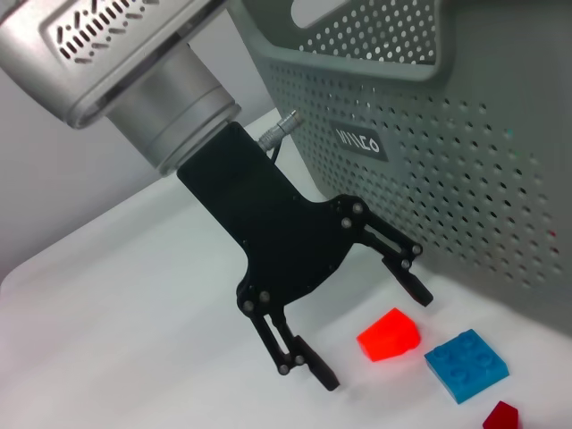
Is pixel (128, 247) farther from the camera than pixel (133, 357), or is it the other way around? pixel (128, 247)
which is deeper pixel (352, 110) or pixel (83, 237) pixel (83, 237)
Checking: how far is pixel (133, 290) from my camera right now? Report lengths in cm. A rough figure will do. 50
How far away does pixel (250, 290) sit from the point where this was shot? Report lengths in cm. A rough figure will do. 28
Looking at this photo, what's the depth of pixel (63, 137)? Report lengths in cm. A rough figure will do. 66
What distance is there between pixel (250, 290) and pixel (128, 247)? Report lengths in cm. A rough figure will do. 33
